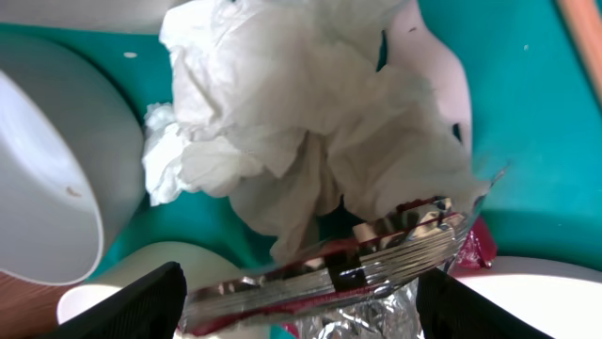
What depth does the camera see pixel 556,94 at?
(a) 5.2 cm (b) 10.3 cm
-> b
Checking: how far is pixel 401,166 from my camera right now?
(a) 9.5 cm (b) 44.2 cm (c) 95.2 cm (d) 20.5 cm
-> a
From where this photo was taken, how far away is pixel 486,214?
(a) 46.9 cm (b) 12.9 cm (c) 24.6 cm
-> b
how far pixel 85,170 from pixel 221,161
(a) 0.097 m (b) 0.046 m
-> b
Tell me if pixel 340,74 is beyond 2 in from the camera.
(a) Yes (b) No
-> a
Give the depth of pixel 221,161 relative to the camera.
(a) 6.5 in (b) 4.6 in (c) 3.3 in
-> b
